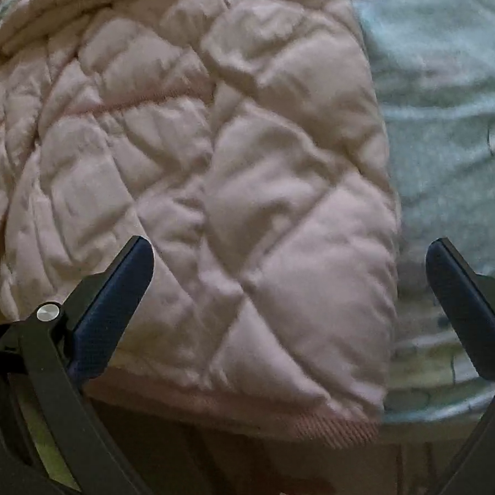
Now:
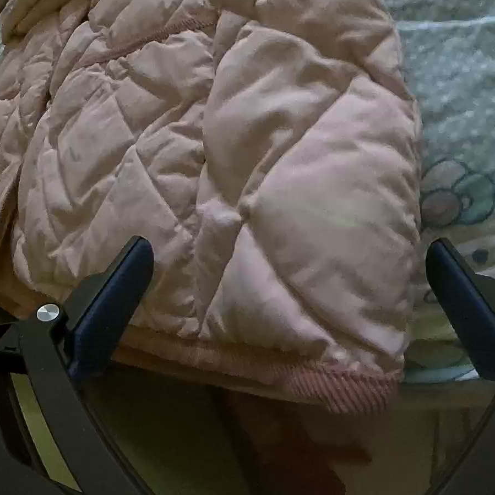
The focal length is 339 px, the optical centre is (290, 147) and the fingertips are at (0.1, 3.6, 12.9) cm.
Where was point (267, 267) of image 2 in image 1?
[271, 336]
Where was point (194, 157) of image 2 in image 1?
[195, 229]
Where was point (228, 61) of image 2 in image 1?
[229, 141]
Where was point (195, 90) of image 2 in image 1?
[194, 162]
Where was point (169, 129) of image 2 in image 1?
[170, 199]
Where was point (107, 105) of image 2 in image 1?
[104, 163]
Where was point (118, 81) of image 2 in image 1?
[113, 138]
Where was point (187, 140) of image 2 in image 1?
[188, 212]
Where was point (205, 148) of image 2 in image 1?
[207, 223]
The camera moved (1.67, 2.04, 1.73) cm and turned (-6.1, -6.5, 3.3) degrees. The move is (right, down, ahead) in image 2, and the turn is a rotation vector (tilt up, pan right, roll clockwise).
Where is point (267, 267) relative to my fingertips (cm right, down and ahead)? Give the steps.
Match in image 1: (271, 336)
Lens distortion: large, but it mostly cancels out here
Corrected for the turn = (271, 336) rotated by (6.1, 6.5, -3.3) degrees = (319, 291)
Parallax in x = 319 - 267 = 52 px
Pixels from centre = 319 - 290 = 29 px
Depth = (focal length × move right - pixels from centre × move ahead) / parallax = (339 × 1.67 - 29 × 1.73) / 52 = (566.13 - 50.17) / 52 = 515.96 / 52 = 9.9 cm
Right of the camera ≈ -0.7 cm
Down from the camera ≈ 3.7 cm
Offset = (right, down, depth) - fingertips = (-0.7, 3.7, 9.9) - (0.1, 3.6, 12.9) = (-0.8, 0.1, -3.0) cm
Would the fingertips close on that exact spot? maybe
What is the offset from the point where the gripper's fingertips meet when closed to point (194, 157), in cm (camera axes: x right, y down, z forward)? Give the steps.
Match in image 1: (195, 229)
Lens distortion: small
Corrected for the turn = (195, 229) rotated by (6.1, 6.5, -3.3) degrees = (240, 194)
Parallax in x = 240 - 194 = 46 px
Pixels from centre = 240 - 290 = -50 px
Depth = (focal length × move right - pixels from centre × move ahead) / parallax = (339 × 1.67 - (-50) × 1.73) / 46 = (566.13 - (-86.5)) / 46 = 652.63 / 46 = 14.2 cm
Right of the camera ≈ -4.2 cm
Down from the camera ≈ 0.4 cm
Offset = (right, down, depth) - fingertips = (-4.2, 0.4, 14.2) - (0.1, 3.6, 12.9) = (-4.3, -3.2, 1.3) cm
Would the fingertips close on that exact spot? no
